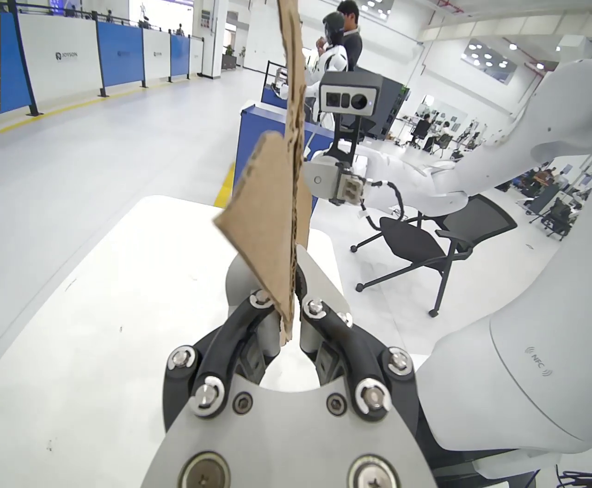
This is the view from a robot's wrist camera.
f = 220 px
Of point <415, 407> and point <97, 348>, is the latter farther from the camera? Answer in JSON.
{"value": true}
Which sits closer to the camera, point <173, 229> or point <464, 426>, in this frame? Answer in JSON.
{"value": "point <464, 426>"}
What's the straight distance from point <173, 229> over to point <493, 48>, in millimetres? Answer in JSON.
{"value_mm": 8635}
What depth would a depth sensor at the camera report for point <477, 93>, in millimetres? Answer in JSON.
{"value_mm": 5458}
